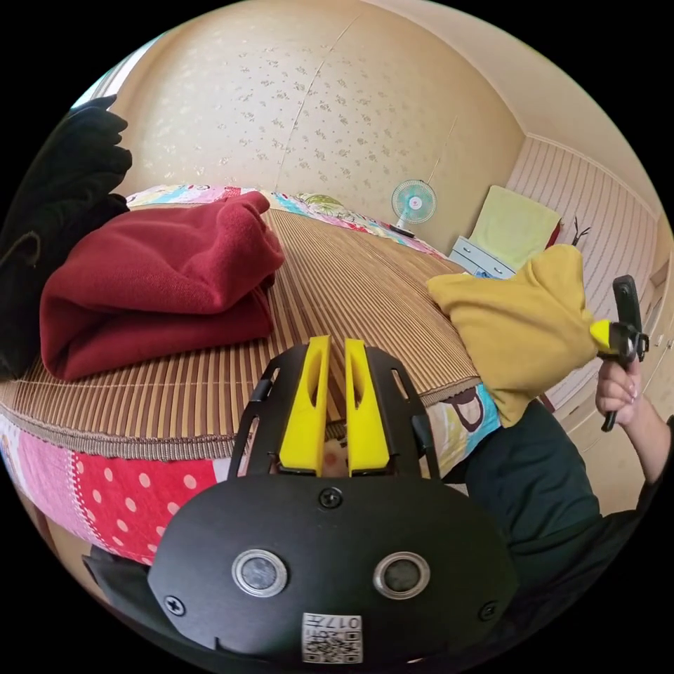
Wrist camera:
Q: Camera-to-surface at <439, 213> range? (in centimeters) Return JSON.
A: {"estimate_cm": 207.7}
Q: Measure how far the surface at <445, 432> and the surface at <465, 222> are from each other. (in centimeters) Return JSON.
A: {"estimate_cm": 331.2}
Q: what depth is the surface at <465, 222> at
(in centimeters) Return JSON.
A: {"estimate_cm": 226.7}
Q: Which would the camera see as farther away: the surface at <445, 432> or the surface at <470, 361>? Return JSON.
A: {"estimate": "surface at <470, 361>"}
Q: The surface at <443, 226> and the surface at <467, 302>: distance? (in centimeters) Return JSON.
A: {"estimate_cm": 271.4}
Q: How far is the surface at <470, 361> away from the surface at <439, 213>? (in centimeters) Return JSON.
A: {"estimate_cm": 268.7}
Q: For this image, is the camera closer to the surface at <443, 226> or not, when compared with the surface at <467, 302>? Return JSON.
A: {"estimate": false}
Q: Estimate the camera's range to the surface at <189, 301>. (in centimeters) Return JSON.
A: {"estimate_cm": 11.9}
